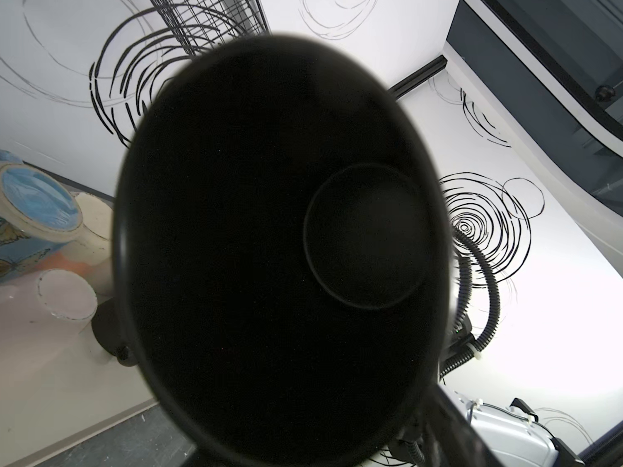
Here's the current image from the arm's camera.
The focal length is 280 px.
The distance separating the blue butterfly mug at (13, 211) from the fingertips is 12 in.
